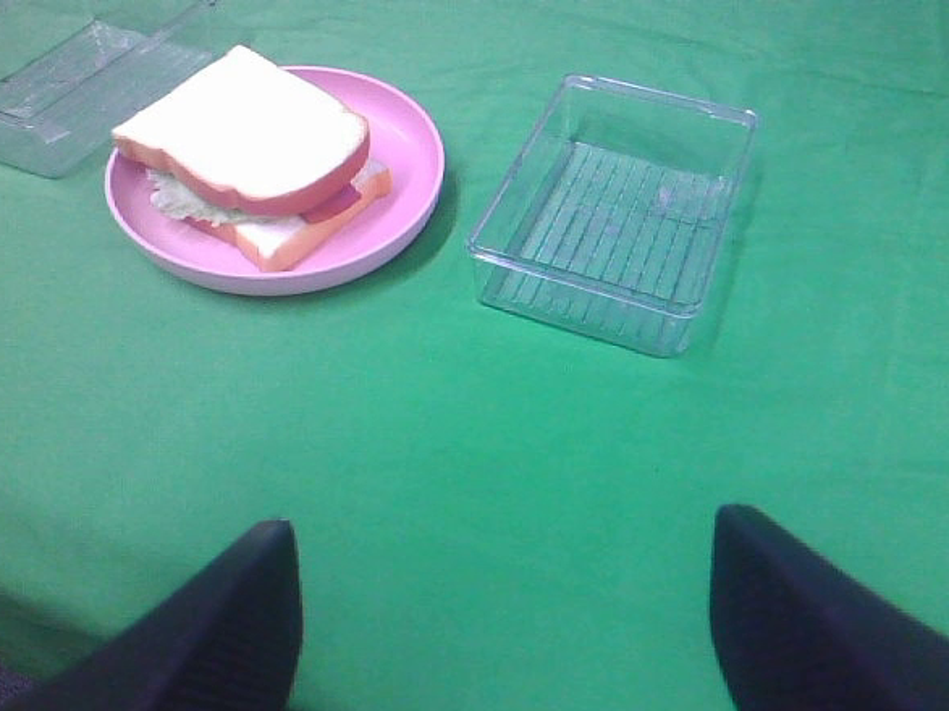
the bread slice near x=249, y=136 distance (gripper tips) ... 420 mm
